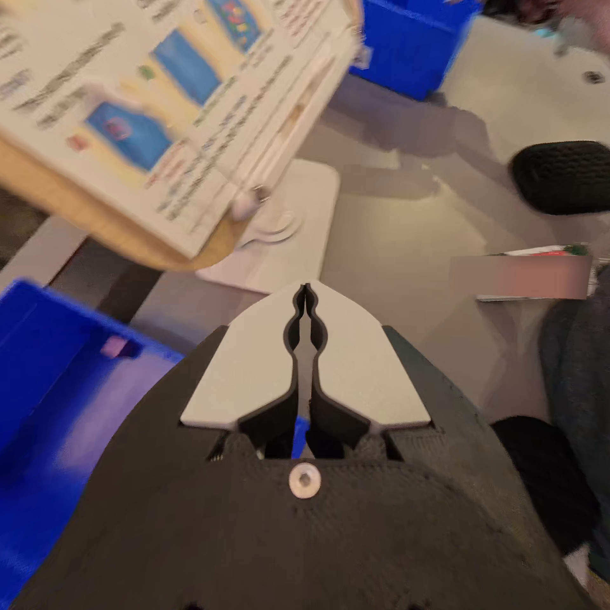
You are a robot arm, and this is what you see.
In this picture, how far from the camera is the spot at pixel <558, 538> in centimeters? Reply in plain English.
Close to 26.0 centimetres.
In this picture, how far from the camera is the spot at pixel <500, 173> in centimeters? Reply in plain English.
Roughly 41.8 centimetres.
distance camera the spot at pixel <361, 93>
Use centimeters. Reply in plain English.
45.5 centimetres from the camera.
